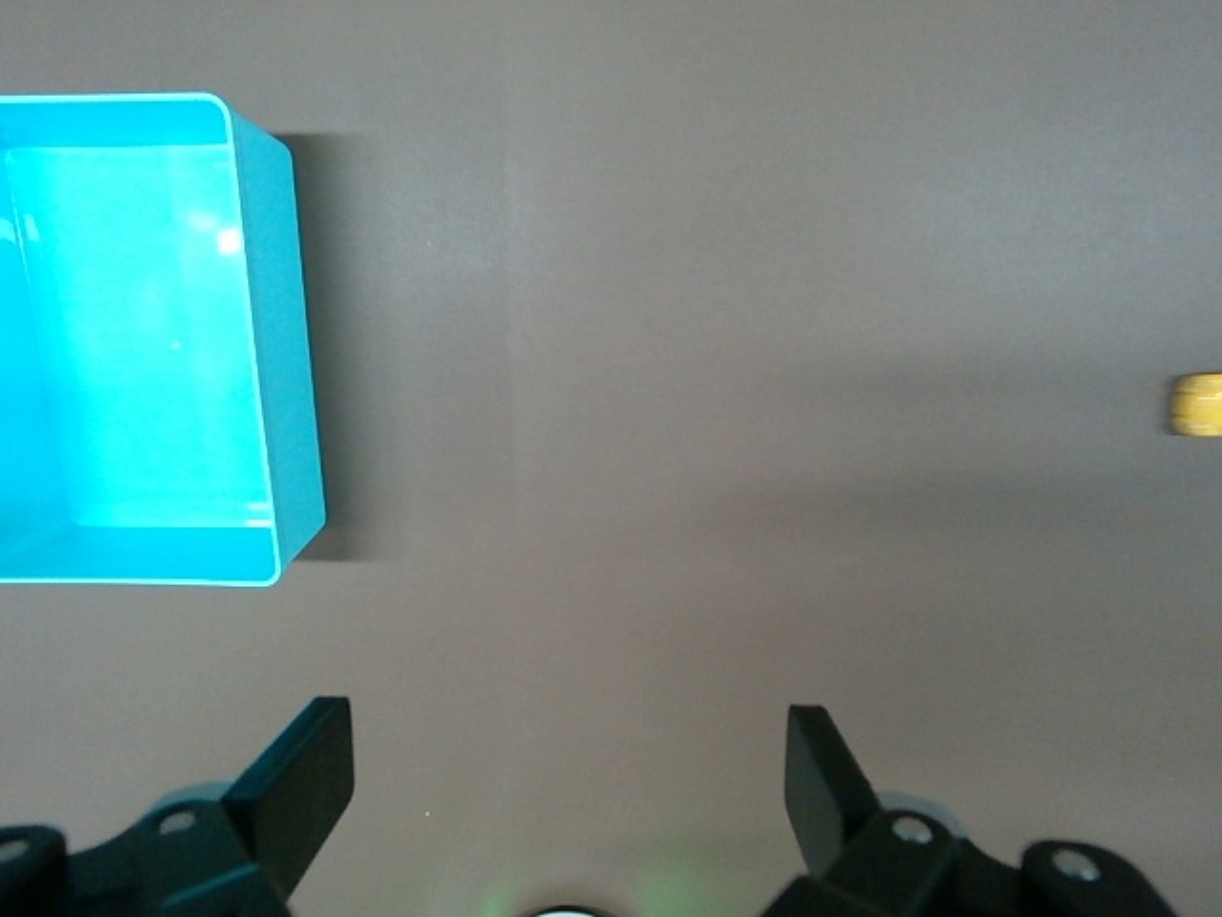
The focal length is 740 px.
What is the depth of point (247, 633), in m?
0.638
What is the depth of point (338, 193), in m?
0.551
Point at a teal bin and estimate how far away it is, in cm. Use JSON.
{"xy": [159, 430], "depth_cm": 59.9}
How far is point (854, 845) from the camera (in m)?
0.105
